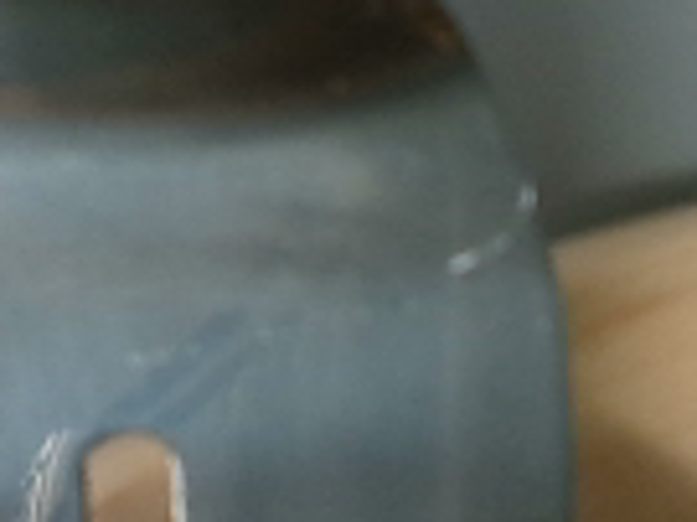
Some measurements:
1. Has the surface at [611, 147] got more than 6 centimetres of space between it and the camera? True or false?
True.
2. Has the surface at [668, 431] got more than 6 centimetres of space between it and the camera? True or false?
True.
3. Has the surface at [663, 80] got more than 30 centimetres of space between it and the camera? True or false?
False.
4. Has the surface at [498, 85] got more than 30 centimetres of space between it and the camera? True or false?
False.
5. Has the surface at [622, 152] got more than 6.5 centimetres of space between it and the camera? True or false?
True.
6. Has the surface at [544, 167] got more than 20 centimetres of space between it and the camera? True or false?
False.
